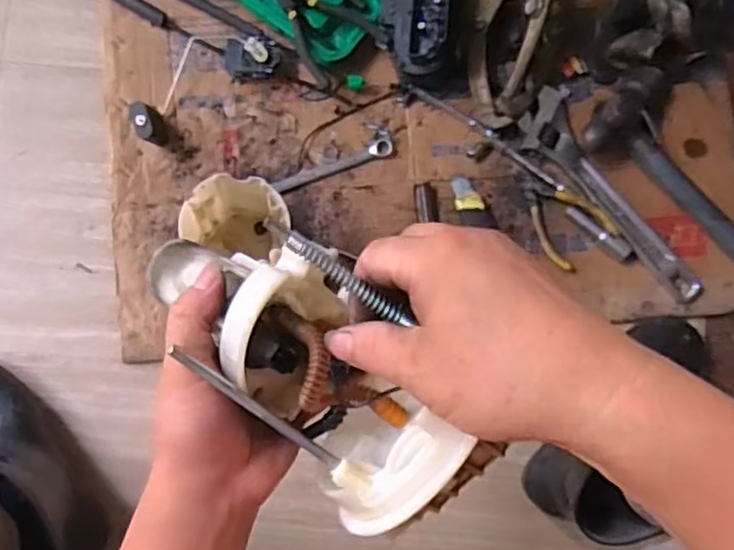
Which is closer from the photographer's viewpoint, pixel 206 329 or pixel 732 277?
pixel 206 329

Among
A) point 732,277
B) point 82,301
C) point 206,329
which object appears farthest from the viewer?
point 732,277

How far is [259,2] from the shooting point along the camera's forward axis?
76.2 cm

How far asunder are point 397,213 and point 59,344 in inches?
15.49

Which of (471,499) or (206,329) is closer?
(206,329)

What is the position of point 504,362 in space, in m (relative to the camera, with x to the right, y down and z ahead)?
(0.047, 0.031, 0.240)

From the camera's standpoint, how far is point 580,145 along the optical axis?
766 mm

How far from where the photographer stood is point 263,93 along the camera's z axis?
759 millimetres

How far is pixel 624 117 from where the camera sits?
0.743 m

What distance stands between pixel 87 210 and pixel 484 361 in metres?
0.599

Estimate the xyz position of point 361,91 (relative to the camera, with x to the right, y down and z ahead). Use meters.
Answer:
(-0.011, -0.200, 0.775)

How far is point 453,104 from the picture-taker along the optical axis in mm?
786

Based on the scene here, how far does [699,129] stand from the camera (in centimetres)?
81.4

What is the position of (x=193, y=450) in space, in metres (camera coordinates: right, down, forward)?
(-0.084, 0.085, 0.310)

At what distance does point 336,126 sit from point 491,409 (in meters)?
0.567

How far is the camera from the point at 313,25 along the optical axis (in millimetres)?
759

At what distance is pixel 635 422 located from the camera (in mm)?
227

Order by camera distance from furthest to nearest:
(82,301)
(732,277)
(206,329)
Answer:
(732,277) → (82,301) → (206,329)

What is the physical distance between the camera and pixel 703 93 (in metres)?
0.812

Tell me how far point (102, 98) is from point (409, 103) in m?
0.342

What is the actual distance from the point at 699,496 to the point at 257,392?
21.2 centimetres

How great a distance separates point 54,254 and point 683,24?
70.4cm
